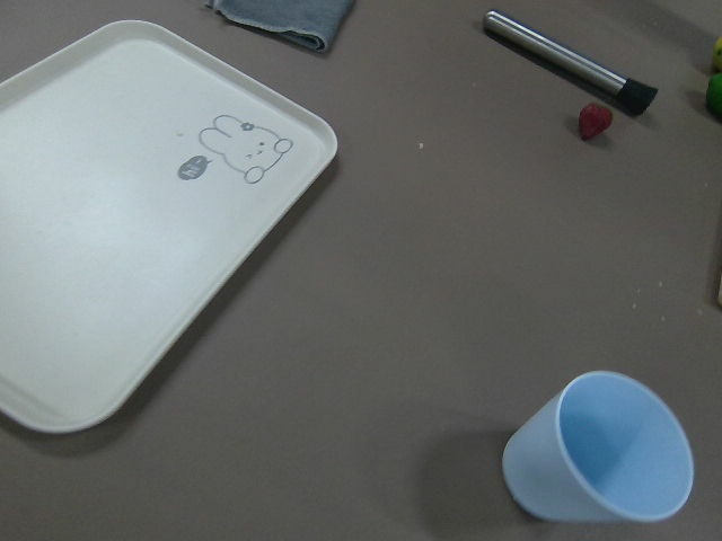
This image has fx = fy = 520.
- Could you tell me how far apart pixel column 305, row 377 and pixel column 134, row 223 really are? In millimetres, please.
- I'd say 156 millimetres.
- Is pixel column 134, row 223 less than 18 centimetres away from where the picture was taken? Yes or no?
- no
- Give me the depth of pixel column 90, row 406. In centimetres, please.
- Around 28.8 centimetres.
